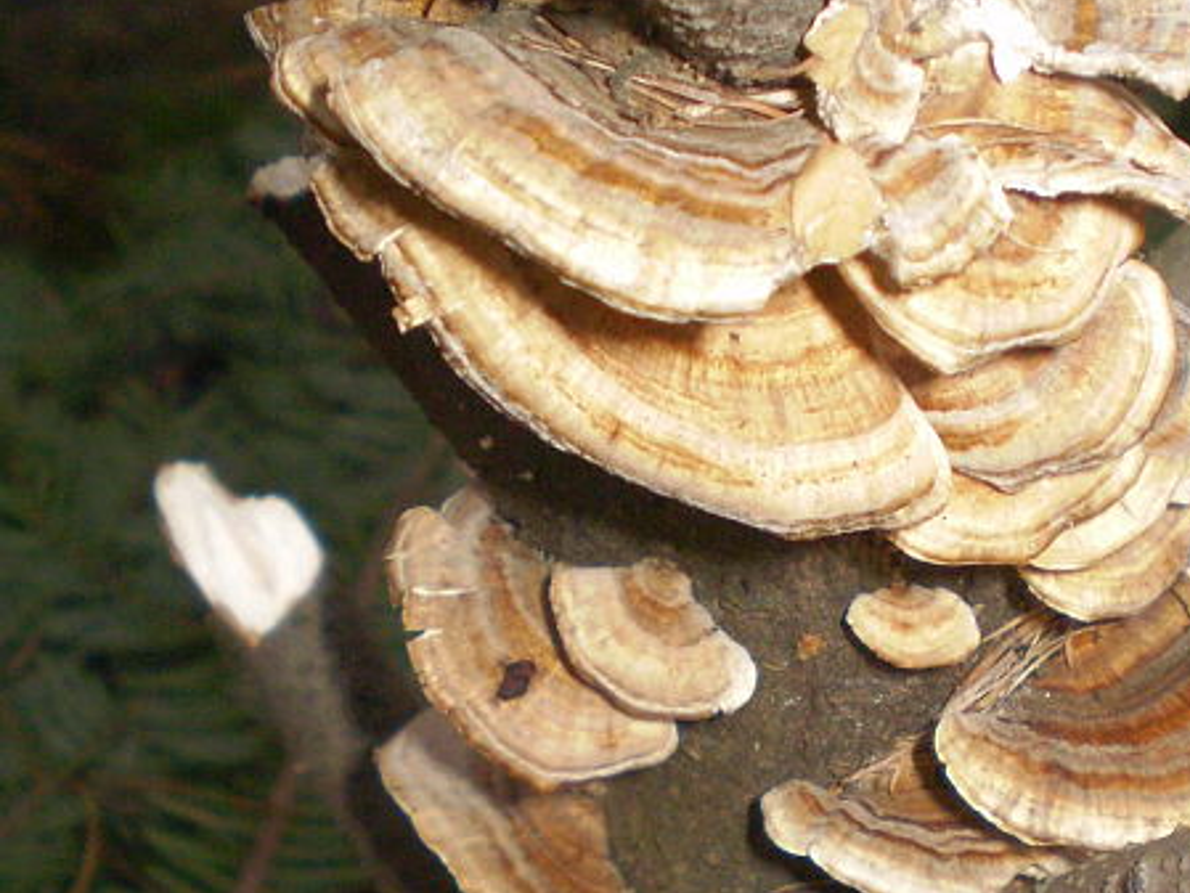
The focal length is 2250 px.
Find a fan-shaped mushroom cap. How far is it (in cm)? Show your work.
Pixel: (677, 385)
Endpoints: (316, 184), (942, 486)
Apparent size = √((942 - 316)² + (486 - 184)²) = 695 px
Real size ≈ 7.0 cm
Distance from the camera = focal length · real size / apparent size = 2250 · 7.0 / 695 = 22.7 cm
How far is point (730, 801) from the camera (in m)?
0.295
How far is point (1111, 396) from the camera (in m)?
0.242
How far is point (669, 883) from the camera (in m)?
0.307
